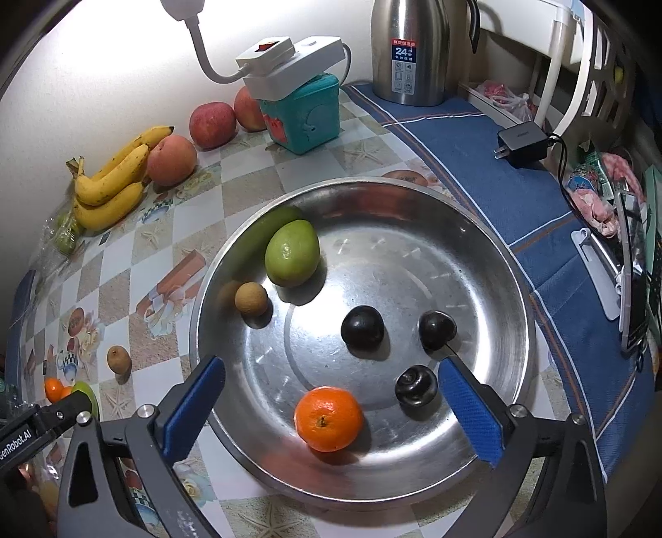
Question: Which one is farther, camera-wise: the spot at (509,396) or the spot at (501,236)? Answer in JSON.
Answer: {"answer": "spot at (501,236)"}

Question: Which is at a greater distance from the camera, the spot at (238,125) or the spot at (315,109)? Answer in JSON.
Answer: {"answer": "spot at (238,125)"}

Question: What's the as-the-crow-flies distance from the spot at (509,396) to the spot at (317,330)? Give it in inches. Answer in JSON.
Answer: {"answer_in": 5.4}

